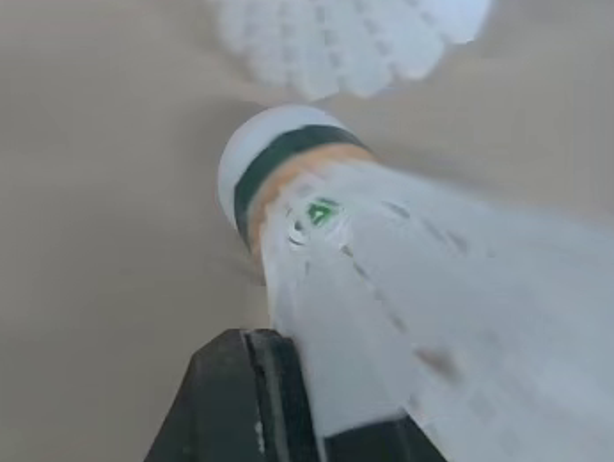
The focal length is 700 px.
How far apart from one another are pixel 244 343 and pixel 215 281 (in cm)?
3.7

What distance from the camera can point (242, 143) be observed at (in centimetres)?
11.7

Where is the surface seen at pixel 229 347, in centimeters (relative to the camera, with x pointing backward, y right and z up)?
(-7.8, -0.9, -1.3)

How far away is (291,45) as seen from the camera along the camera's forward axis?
14.3cm

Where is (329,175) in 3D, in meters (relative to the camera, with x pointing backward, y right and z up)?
(-0.111, 0.003, 0.009)

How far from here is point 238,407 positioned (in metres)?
0.065

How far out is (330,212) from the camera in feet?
0.344

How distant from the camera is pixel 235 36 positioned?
147mm

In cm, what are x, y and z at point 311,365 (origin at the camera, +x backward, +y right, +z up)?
(-7.4, 0.0, -1.4)

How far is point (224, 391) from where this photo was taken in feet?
0.219

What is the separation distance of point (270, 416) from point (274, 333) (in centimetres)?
2.2

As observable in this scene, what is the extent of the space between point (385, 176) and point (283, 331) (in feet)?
0.130

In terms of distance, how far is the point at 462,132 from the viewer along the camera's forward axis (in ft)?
0.462

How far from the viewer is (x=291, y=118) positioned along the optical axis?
0.121 metres

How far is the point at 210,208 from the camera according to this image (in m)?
0.123

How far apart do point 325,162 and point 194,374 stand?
0.164 ft
